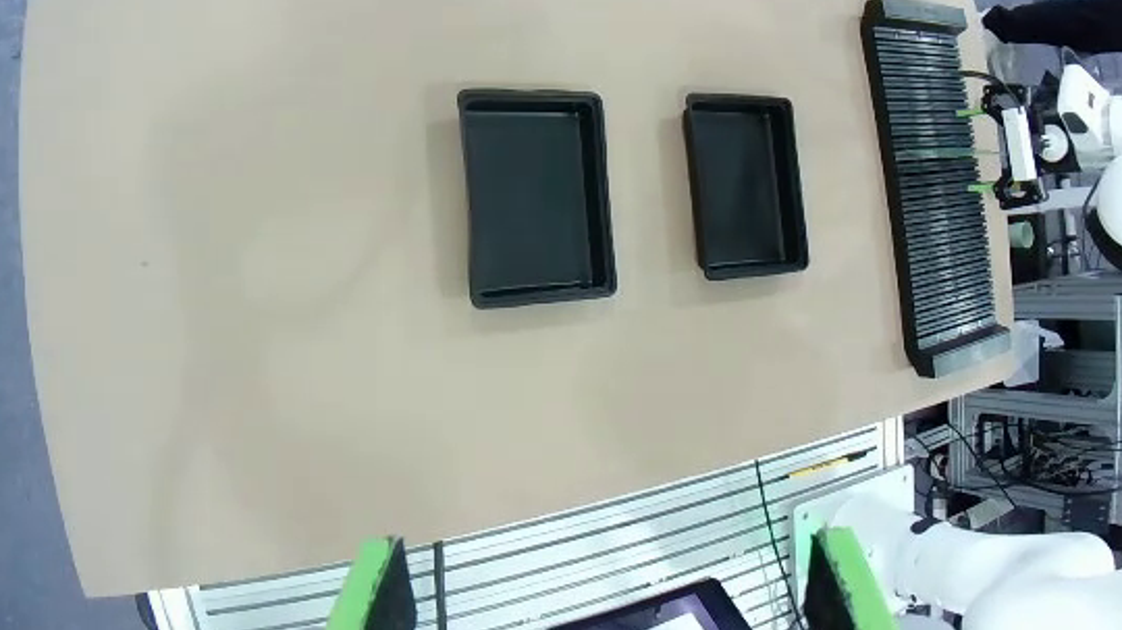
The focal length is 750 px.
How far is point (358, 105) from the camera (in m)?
0.605
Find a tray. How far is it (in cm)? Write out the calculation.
Location: (532, 144)
Opposite edges: (530, 92), (544, 302)
Apparent size = √((544 − 530)² + (302 − 92)²) = 210 px
True size ≈ 19.0 cm
Distance from the camera = focal length × true size / apparent size = 750 × 19.0 / 210 = 67.9 cm
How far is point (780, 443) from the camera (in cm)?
82.2
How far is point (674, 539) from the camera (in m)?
0.921
